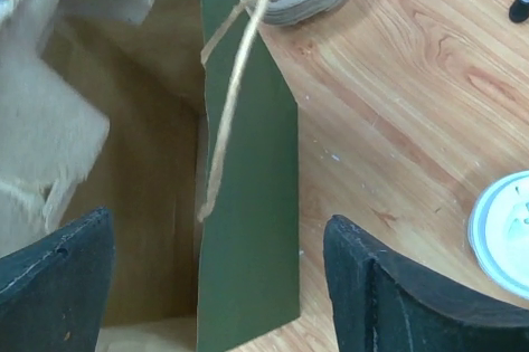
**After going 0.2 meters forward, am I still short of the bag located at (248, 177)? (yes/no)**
No

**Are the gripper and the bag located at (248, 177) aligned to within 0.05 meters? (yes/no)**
No

